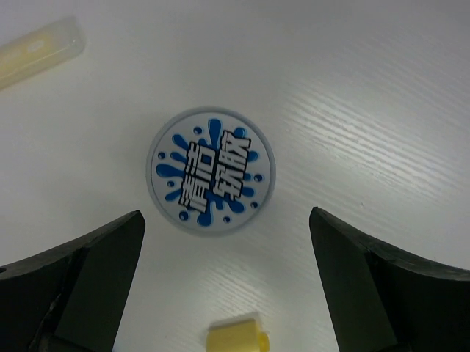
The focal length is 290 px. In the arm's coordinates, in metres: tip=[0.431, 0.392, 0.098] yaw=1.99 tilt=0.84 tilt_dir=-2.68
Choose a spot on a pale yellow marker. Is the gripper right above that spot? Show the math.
Pale yellow marker: pixel (56, 43)
Spot straight below the gripper: (226, 215)
Error right in the image ≈ -0.120 m
Error up in the image ≈ 0.112 m
Image right, in the arm's axes = (cos(yaw), sin(yaw)) = (cos(1.99), sin(1.99)) = (-0.407, 0.913)
Image up, in the arm's axes = (-sin(yaw), cos(yaw)) = (-0.913, -0.407)
Move = error right · image right + error up · image up = -0.120 · (-0.407, 0.913) + 0.112 · (-0.913, -0.407) = (-0.053, -0.155) m
Goal = tip + move = (0.431, 0.392) + (-0.053, -0.155) = (0.378, 0.237) m
Distance to move = √((-0.053)² + (-0.155)²) = 0.164 m
Lined up (within 0.02 m)? 0.164 ≥ 0.02, so no
